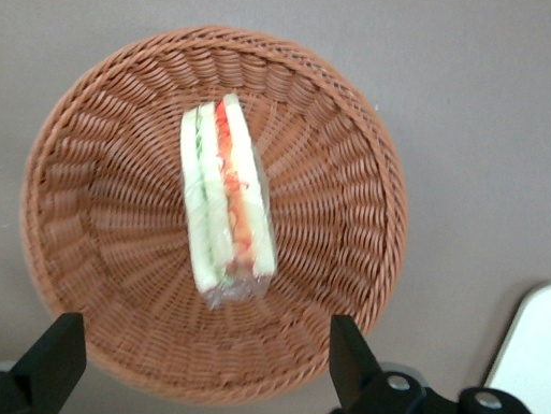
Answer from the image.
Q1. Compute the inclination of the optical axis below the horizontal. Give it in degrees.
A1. 78

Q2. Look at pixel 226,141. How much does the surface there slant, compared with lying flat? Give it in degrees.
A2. 43

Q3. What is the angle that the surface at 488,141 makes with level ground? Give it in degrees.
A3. 0

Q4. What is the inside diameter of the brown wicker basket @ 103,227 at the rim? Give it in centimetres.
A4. 27.5

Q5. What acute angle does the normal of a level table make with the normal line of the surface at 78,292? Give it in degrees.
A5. 55

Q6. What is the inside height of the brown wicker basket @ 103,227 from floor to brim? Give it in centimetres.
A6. 4.4

